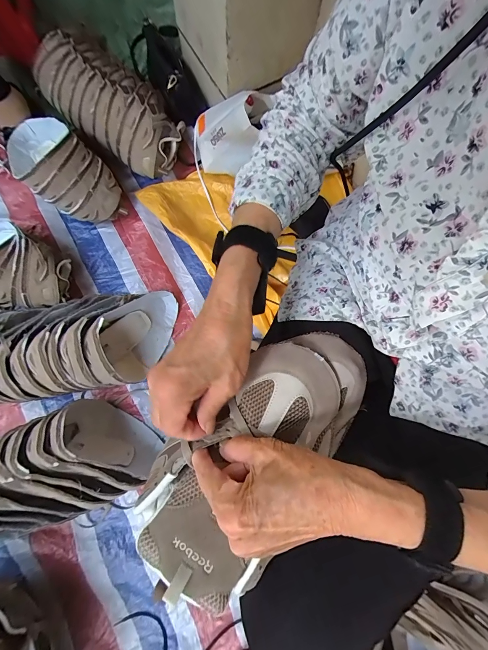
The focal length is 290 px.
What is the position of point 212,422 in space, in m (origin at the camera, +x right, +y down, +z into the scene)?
(-0.029, 0.089, 0.267)

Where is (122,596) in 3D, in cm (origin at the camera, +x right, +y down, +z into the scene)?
(-27.0, 60.1, 65.1)

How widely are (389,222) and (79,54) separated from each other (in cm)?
102.5

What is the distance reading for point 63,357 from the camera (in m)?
0.594

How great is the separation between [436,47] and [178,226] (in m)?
0.618

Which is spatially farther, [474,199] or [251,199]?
[251,199]

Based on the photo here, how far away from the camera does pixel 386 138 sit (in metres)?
0.224

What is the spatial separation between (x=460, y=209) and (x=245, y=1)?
72.7 centimetres

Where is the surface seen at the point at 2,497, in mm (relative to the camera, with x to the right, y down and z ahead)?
(-453, 324, 552)

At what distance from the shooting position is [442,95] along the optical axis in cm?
18.5

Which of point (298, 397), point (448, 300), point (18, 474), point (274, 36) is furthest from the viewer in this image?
point (274, 36)

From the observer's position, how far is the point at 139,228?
810mm

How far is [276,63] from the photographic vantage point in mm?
757

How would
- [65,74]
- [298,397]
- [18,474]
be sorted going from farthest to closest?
1. [65,74]
2. [18,474]
3. [298,397]

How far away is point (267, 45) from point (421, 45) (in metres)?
0.729

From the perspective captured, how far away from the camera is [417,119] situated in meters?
0.201

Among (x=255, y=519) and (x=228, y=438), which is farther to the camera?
(x=228, y=438)

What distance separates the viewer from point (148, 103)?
78.0 cm

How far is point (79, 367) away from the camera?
60.3 cm

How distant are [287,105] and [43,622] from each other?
1.033 m

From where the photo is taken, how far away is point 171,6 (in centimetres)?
107.4

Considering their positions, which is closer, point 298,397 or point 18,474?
point 298,397

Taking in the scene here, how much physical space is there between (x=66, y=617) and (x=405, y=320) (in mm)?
936
